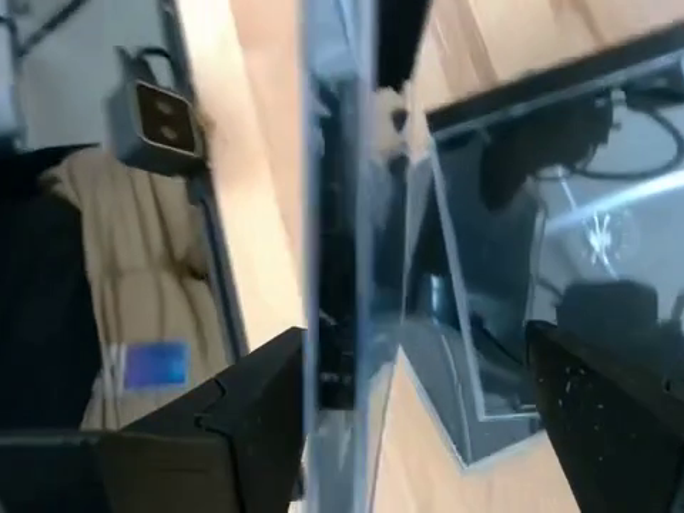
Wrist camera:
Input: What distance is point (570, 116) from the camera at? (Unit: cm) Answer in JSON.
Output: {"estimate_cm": 18.1}
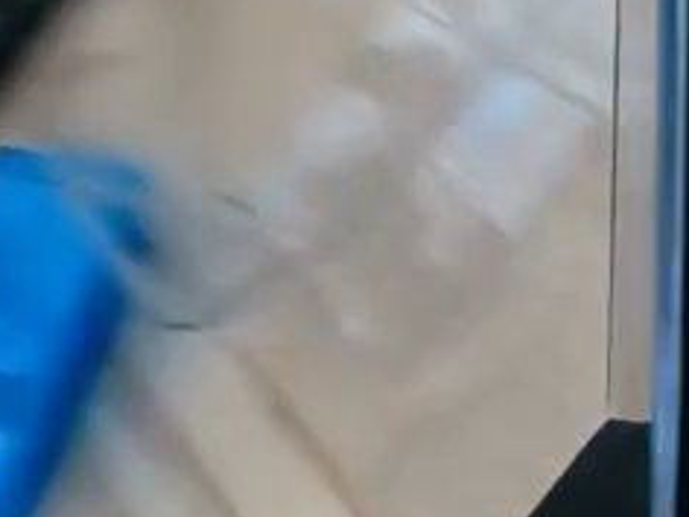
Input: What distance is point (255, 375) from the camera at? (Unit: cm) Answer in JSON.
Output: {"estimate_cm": 44.7}
